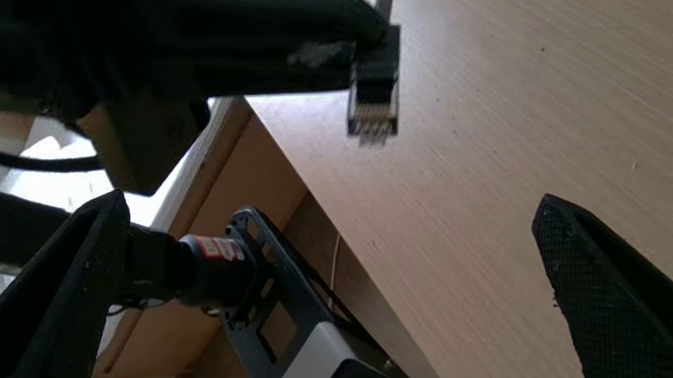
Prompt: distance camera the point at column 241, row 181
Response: Depth: 154.4 centimeters.

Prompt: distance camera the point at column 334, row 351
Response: Depth: 56.2 centimeters.

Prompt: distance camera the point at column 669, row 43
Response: Depth: 40.8 centimeters.

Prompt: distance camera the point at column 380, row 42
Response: Depth: 15.4 centimeters.

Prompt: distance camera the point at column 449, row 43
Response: Depth: 54.8 centimeters.

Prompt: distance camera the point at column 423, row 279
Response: Depth: 51.8 centimeters.

